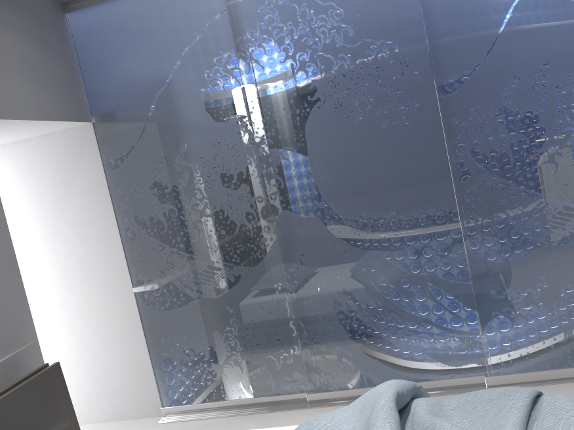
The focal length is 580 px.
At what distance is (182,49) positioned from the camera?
349cm

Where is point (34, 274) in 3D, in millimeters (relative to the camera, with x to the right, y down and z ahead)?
(-1724, 410, 3992)

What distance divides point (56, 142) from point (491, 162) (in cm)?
270

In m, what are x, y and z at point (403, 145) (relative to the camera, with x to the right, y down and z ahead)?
(0.65, -0.39, 3.24)

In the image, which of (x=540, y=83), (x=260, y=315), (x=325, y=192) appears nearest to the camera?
(x=540, y=83)

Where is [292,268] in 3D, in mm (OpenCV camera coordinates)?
(36, 322, 3503)

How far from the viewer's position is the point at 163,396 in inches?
152

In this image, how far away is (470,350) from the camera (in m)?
3.32

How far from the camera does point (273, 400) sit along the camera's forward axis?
3681 millimetres

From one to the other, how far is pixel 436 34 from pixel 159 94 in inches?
65.5

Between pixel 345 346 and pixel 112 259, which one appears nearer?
pixel 345 346

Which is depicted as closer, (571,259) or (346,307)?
(571,259)

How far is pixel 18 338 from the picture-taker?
2.78 meters

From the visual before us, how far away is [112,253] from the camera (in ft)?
12.6

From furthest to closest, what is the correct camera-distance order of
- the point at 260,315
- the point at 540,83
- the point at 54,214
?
the point at 54,214 > the point at 260,315 > the point at 540,83

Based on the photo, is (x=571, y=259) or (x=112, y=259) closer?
(x=571, y=259)

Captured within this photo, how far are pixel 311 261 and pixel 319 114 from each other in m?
0.86

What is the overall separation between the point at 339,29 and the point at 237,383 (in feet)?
7.39

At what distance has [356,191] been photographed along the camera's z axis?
3.34 meters

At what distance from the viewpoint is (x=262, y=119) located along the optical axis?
3414mm

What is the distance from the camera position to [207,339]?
3731 mm

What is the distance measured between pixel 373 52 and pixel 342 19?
0.25m

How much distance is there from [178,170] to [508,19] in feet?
6.72
